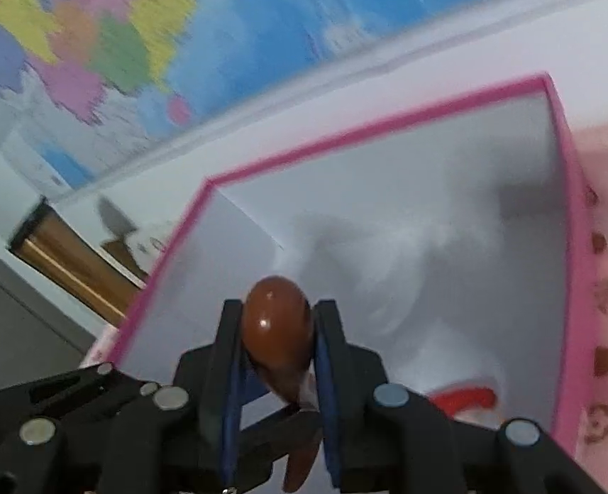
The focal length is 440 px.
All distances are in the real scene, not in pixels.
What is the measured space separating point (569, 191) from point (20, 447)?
0.182 metres

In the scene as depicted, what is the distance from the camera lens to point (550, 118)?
0.200 meters

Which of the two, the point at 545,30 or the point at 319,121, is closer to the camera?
the point at 545,30

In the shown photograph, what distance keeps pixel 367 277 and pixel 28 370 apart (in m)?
1.411

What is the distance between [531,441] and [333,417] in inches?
1.58

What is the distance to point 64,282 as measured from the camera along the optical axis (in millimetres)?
499

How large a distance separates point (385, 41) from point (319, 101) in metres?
0.075

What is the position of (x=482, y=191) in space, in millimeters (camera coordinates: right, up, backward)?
(118, 34, -268)

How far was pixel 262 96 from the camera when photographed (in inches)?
12.48

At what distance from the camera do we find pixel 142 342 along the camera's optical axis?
313 millimetres

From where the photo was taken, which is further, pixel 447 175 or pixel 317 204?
pixel 317 204

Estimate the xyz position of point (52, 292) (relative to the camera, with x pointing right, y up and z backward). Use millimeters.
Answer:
(-864, -176, -1327)

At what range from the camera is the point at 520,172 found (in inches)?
9.47

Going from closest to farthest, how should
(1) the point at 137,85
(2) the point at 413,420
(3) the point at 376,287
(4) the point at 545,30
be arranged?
(2) the point at 413,420, (4) the point at 545,30, (3) the point at 376,287, (1) the point at 137,85

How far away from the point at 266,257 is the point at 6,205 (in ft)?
2.745

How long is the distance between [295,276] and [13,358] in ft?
4.360

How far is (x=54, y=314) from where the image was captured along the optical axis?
134.9 cm

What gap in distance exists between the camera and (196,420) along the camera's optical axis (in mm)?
84

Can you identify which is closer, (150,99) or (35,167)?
(150,99)

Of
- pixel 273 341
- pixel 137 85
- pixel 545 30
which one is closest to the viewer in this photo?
pixel 273 341

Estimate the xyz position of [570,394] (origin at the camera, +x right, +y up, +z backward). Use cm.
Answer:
(8.3, -4.8, -11.3)

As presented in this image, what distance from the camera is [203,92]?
33.8cm

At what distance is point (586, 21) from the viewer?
0.579 ft
